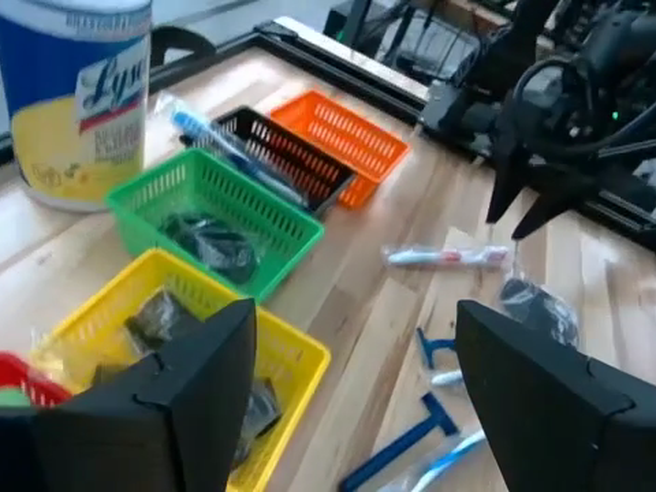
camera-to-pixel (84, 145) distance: 14 in
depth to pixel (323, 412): 13 in
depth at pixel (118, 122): 14 in
